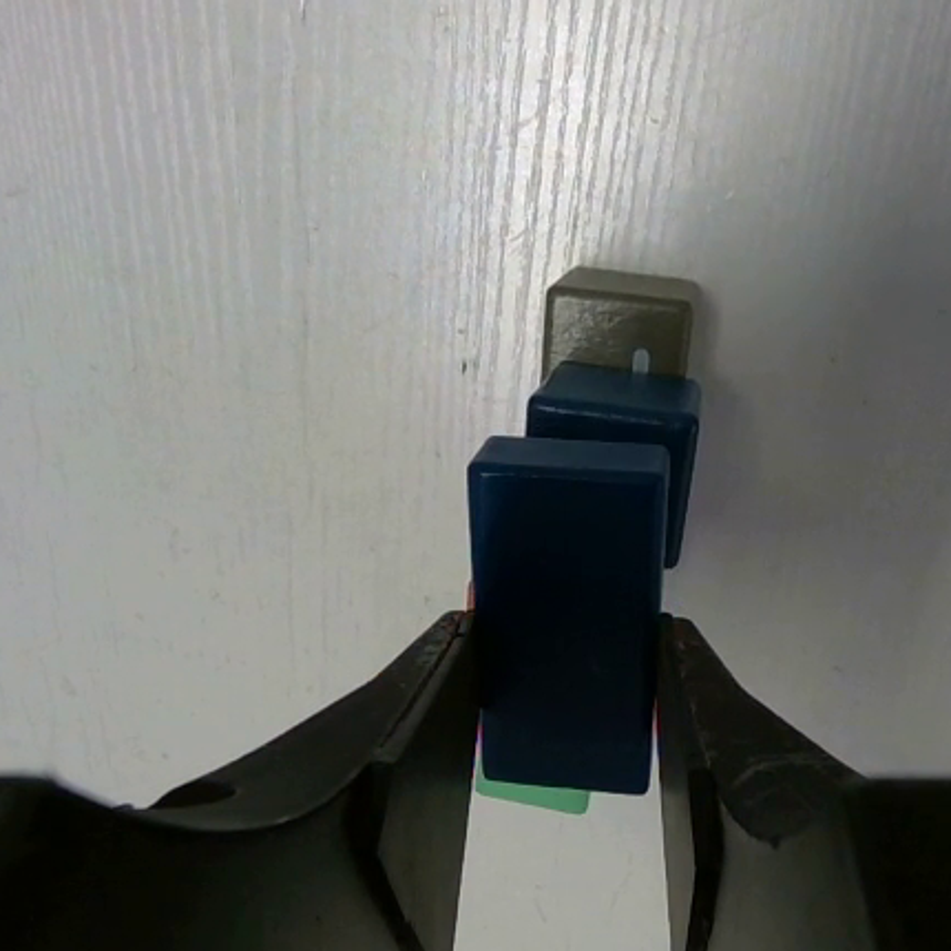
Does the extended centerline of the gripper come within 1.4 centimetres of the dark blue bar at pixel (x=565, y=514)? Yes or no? no
